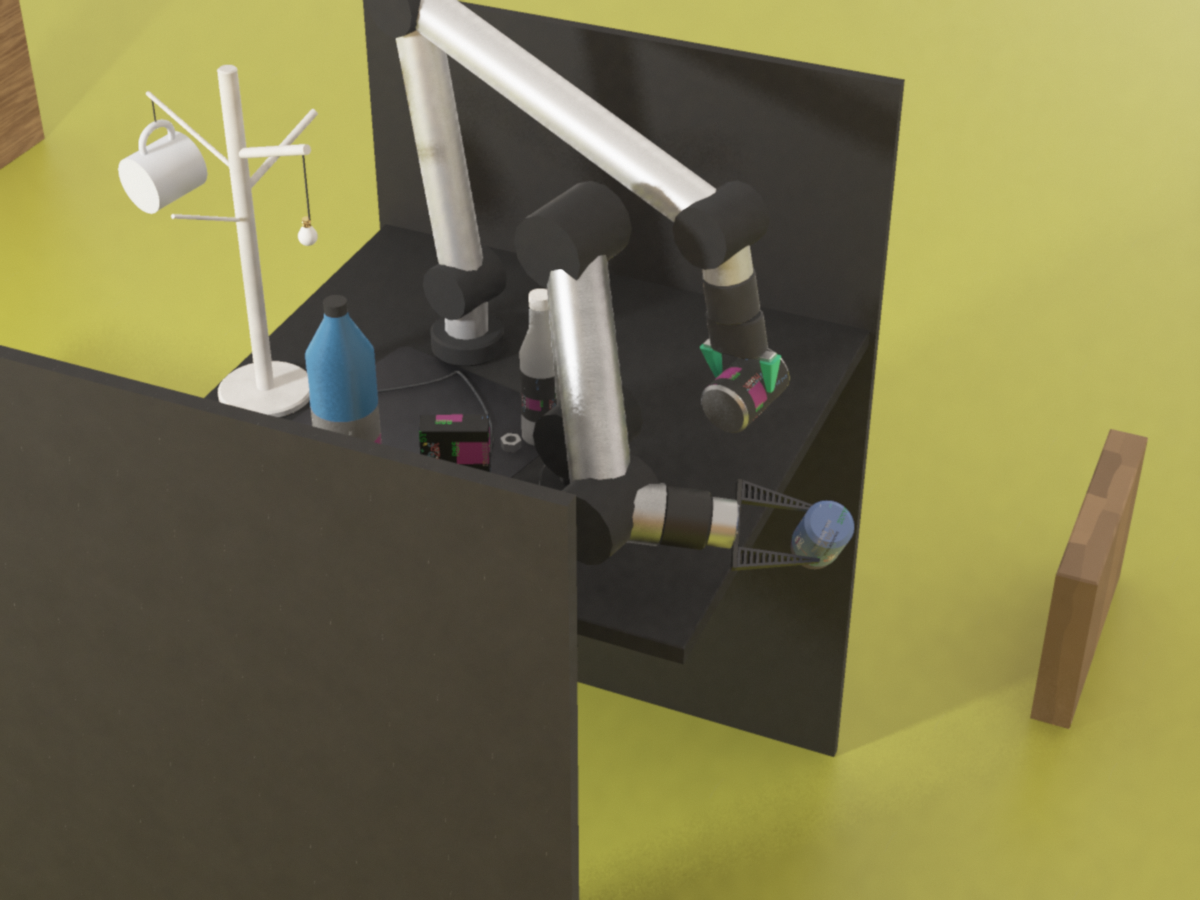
Can you tell how far point (1027, 79) is from the camera? Roughly is fine.
5.8 metres
How far is the bulb near (307, 233) from where the picture was taken? Roughly is fine.
2.6 metres
Calculate the distance from the nut near (510, 442) to point (782, 517). Roughly is fine.
0.7 metres
Camera-to-bottle near (536, 366) range? Roughly is fine.
2.7 metres
What's the depth to the nut near (510, 442)? Roughly is fine.
2.7 metres
